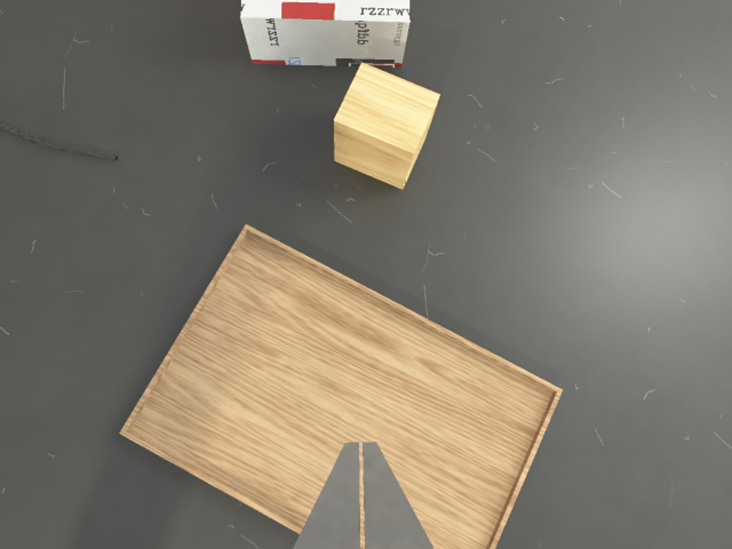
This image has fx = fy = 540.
Relative to the camera, the spot at pixel <86, 535> sits at a depth of 38 centimetres.
The image puts the tray at pixel <332, 382> at a depth of 41 centimetres.
Between the spot at pixel <378, 54> and the block at pixel <382, 125>, the one more in the foreground is the block at pixel <382, 125>.
The distance between the camera and the spot at pixel <166, 153> comes out to 45 centimetres.
Relative to the camera, the spot at pixel <89, 48> sits at a depth of 46 centimetres.
Looking through the camera, the spot at pixel <62, 254> is about 42 centimetres away.
In camera coordinates, the spot at pixel <144, 249> has a depth of 43 centimetres.
